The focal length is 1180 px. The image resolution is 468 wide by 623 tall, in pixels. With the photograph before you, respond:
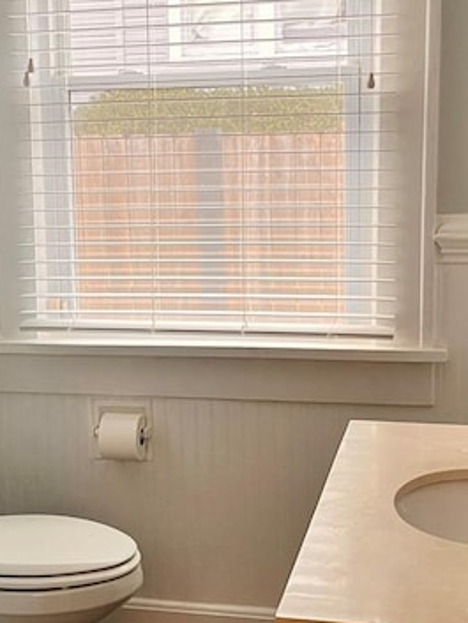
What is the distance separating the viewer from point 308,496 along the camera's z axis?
2.83m

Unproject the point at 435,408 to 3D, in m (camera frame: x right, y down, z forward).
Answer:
(0.46, 0.22, 2.76)

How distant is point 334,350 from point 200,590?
2.29 ft

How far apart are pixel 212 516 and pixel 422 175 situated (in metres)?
0.96

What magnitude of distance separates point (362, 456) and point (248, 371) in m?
0.78

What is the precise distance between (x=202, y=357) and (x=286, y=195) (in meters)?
0.43

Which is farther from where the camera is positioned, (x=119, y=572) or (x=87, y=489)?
(x=87, y=489)

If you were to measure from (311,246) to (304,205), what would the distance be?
0.10 metres

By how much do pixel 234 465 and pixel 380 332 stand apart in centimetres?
48

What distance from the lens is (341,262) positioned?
2.76 m

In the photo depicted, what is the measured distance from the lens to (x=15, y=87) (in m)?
2.83

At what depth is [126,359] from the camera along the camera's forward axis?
2861 mm

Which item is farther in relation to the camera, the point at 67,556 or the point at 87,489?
the point at 87,489

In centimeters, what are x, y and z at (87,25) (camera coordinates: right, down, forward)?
(-35, -68, 279)

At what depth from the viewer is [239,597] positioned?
289 cm

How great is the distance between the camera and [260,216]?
2.77m

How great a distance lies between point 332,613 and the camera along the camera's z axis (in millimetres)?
1439

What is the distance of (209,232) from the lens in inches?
110

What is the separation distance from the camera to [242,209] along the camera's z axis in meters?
2.77

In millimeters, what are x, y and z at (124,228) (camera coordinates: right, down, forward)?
(-266, -201, 2839)
